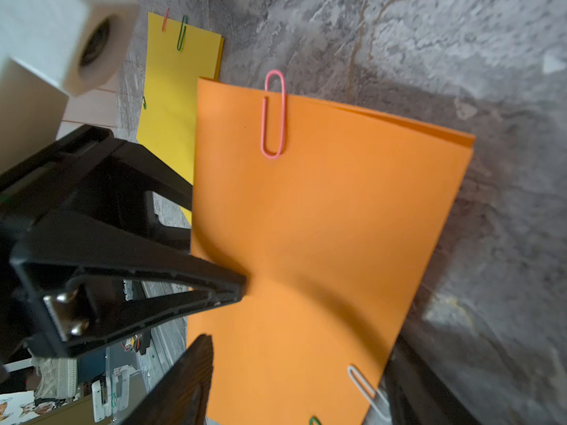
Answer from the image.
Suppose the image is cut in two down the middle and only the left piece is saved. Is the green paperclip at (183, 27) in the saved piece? yes
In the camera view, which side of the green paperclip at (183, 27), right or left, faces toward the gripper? right
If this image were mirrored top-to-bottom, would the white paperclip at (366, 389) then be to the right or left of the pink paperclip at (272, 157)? right
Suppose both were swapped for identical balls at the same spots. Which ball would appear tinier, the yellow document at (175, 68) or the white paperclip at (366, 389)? the yellow document
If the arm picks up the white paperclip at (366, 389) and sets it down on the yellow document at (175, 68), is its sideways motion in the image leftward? yes
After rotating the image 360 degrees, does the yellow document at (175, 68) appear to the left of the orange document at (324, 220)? yes
